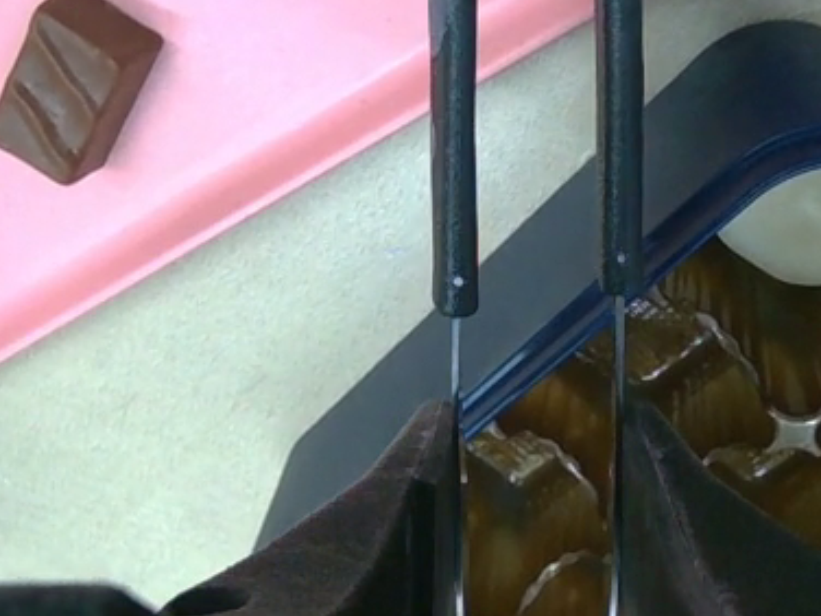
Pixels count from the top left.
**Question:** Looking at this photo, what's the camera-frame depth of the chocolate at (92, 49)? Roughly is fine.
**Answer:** 18 centimetres

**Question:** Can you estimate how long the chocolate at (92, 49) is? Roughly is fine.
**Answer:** 4 centimetres

